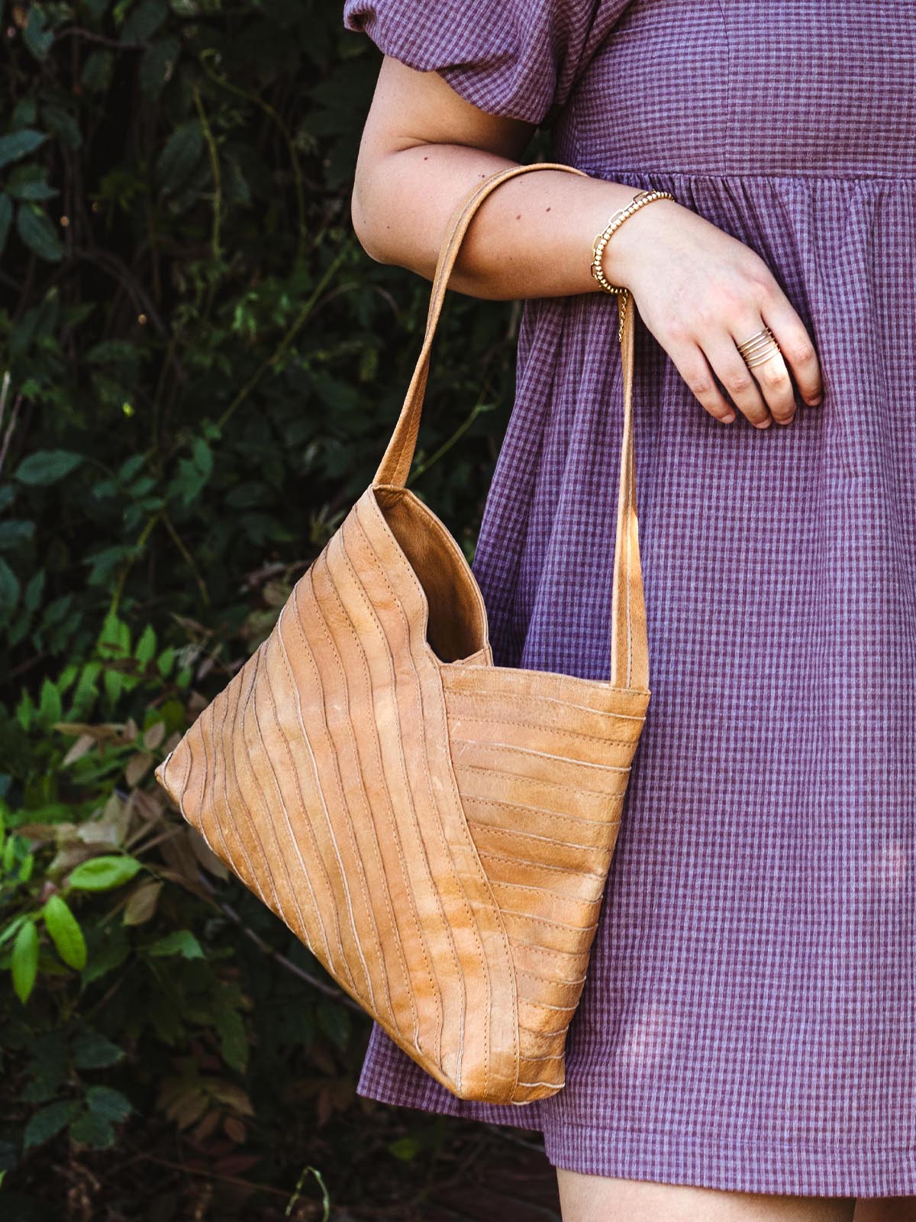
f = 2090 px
the tan leather handbag size along longest axis: 0.54 metres
width across the tan leather handbag: 0.27 metres
distance from camera to the tan leather handbag: 1.24 metres
